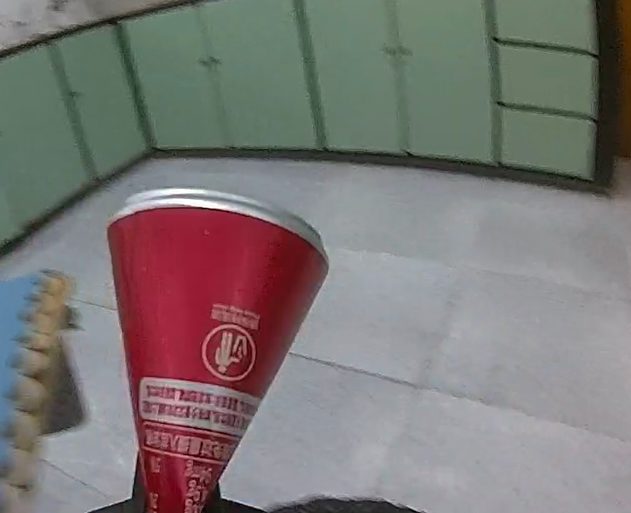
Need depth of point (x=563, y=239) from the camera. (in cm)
~151.6 cm
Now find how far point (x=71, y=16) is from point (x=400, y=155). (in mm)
~1974 mm
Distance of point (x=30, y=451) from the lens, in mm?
~316 mm
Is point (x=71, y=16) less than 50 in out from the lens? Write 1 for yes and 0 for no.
0
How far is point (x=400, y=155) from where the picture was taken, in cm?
~206.1 cm
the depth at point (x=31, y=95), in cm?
~183.5 cm
